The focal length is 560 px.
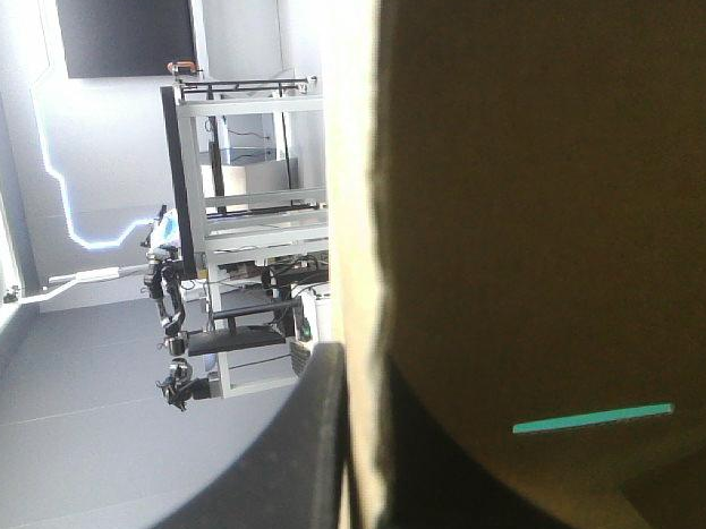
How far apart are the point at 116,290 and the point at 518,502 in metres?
5.06

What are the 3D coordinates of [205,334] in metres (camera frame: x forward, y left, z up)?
(2.764, 0.720, -0.343)

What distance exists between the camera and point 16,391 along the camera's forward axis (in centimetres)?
361.4

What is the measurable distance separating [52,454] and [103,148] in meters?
2.19

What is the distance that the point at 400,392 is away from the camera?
9.4 centimetres

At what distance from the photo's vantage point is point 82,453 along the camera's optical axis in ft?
10.31

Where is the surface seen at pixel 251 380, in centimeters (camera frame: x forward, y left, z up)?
(334.0, 60.0, -67.9)

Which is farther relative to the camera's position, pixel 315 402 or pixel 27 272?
pixel 27 272

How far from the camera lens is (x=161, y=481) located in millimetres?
2987

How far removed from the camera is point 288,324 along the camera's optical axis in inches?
115.03

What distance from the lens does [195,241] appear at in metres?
2.52

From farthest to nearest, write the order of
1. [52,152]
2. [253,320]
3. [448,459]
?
[52,152] > [253,320] > [448,459]

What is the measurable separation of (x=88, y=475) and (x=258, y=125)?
298.2 cm

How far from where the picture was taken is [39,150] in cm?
404.9

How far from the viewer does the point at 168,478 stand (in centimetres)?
301.2

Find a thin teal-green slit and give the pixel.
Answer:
(592, 419)

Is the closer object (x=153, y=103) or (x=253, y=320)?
(x=253, y=320)

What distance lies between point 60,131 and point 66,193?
450 millimetres
